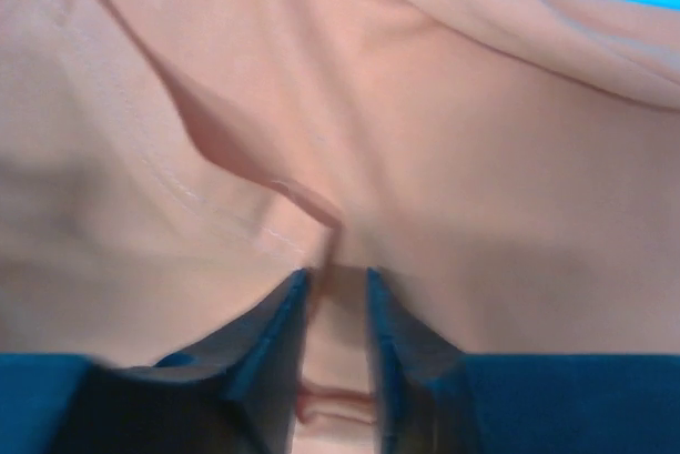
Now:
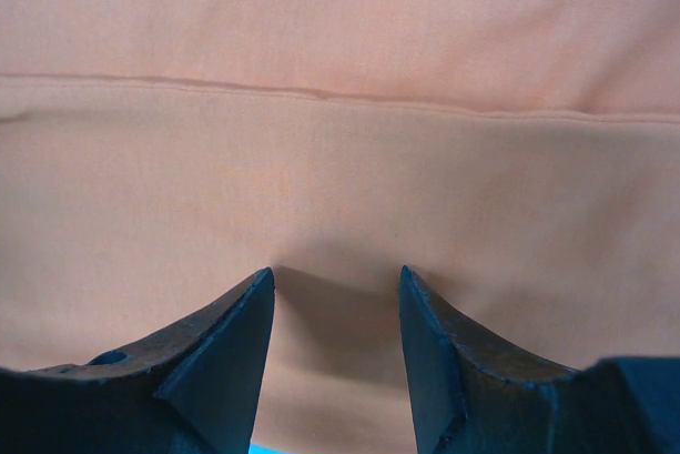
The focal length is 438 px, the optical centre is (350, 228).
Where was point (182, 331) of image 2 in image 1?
on the gripper
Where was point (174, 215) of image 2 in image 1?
out of view
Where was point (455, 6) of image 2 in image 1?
out of view
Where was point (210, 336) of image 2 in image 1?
on the gripper
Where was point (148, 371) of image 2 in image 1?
on the gripper
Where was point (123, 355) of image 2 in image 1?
on the gripper
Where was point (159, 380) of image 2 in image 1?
on the gripper
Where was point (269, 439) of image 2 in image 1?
out of view
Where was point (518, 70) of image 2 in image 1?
out of view
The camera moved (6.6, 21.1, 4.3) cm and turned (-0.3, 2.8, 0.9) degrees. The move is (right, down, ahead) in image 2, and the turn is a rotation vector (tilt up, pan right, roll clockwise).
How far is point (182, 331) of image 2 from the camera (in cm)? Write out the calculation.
Match in image 1: it moves with the camera, so can't triangulate
Estimated depth ≈ 9.3 cm
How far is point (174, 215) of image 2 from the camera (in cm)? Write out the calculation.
Match in image 1: out of view, so can't triangulate
Estimated depth ≈ 15.9 cm
